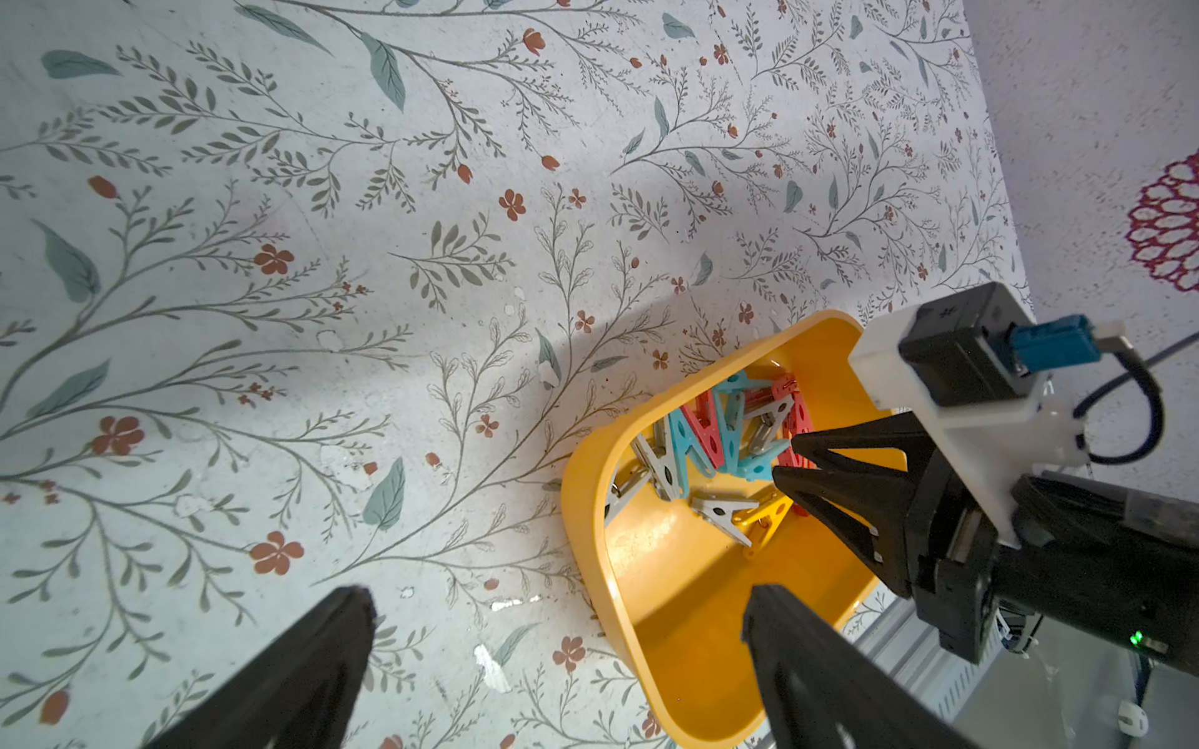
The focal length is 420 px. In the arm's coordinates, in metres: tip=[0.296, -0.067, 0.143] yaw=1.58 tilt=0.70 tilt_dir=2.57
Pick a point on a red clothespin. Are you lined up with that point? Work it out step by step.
Red clothespin: pixel (705, 427)
Spot straight below the gripper: (464, 495)
Gap right in the picture ≈ 0.160 m
Gap up in the picture ≈ 0.032 m
Picture right, in the arm's axes = (cos(yaw), sin(yaw)) = (cos(1.58), sin(1.58)) = (-0.009, 1.000)
Picture up, in the arm's axes = (-sin(yaw), cos(yaw)) = (-1.000, -0.009)
Move = gap right × picture right + gap up × picture up = 0.160 × (-0.009, 1.000) + 0.032 × (-1.000, -0.009) = (-0.033, 0.160) m
Goal = tip + move = (0.296, -0.067) + (-0.033, 0.160) = (0.263, 0.093) m
Length of the move = √((-0.033)² + 0.160²) = 0.163 m
Lined up (within 0.02 m)? 0.163 ≥ 0.02, so no
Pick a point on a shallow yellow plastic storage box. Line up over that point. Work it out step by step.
Shallow yellow plastic storage box: pixel (668, 573)
Spot straight below the gripper: (464, 495)
Gap right in the picture ≈ 0.129 m
Gap up in the picture ≈ -0.055 m
Picture right, in the arm's axes = (cos(yaw), sin(yaw)) = (cos(1.58), sin(1.58)) = (-0.009, 1.000)
Picture up, in the arm's axes = (-sin(yaw), cos(yaw)) = (-1.000, -0.009)
Move = gap right × picture right + gap up × picture up = 0.129 × (-0.009, 1.000) + (-0.055) × (-1.000, -0.009) = (0.054, 0.129) m
Goal = tip + move = (0.296, -0.067) + (0.054, 0.129) = (0.350, 0.062) m
Length of the move = √(0.054² + 0.129²) = 0.140 m
Lined up to begin with (within 0.02 m)? 0.140 ≥ 0.02, so no
